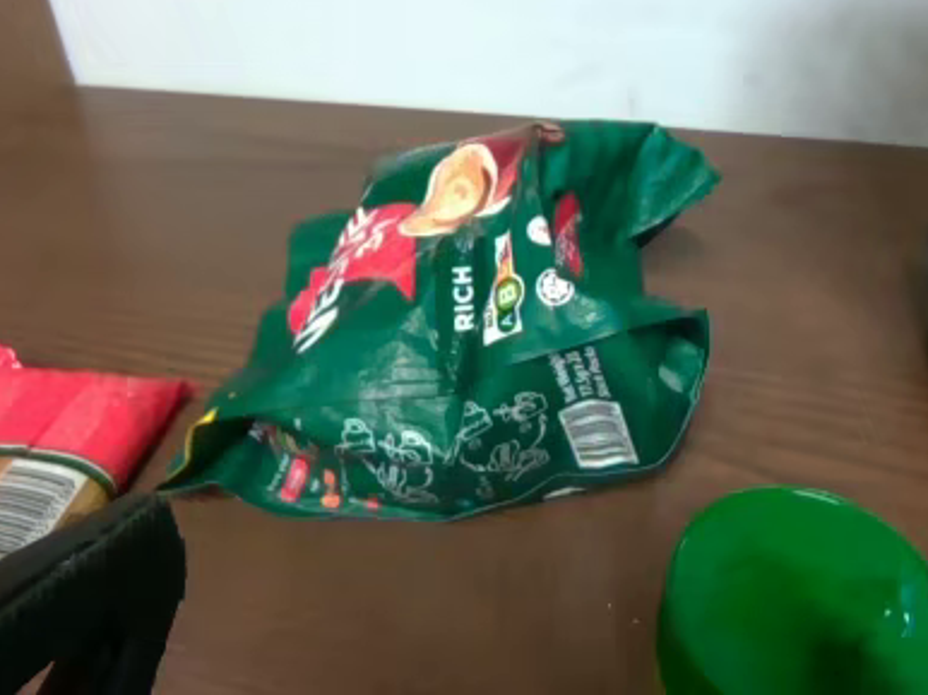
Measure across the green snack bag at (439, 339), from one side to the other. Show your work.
True size ≈ 16.3 cm
Edges: (439, 145), (439, 518)
Size in the image = 518 − 145 = 373 px
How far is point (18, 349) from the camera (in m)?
0.385
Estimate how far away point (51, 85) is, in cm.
67.4
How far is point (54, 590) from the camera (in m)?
0.075
